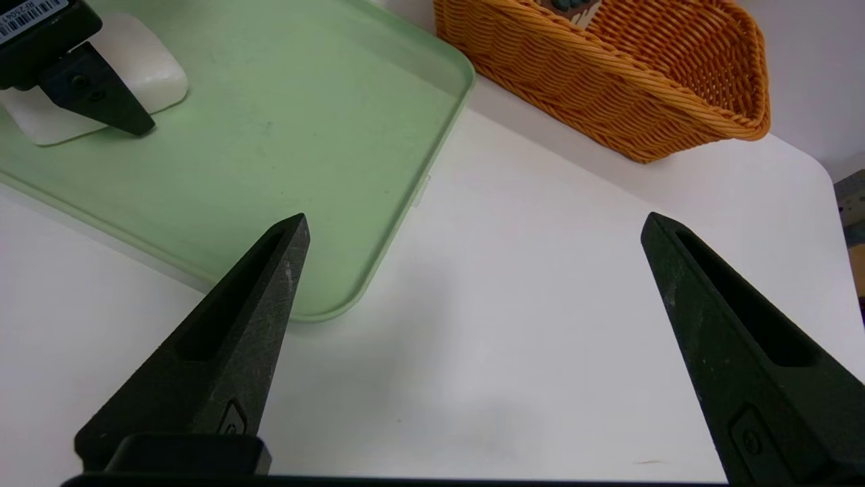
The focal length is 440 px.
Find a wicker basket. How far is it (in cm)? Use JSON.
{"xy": [653, 80], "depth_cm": 29.8}
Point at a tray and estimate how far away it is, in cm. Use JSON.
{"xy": [305, 130], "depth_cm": 29.5}
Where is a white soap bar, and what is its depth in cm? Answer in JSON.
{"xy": [127, 44], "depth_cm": 25.2}
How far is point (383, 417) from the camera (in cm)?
22.7
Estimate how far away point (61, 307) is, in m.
0.207
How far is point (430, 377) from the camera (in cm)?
24.4
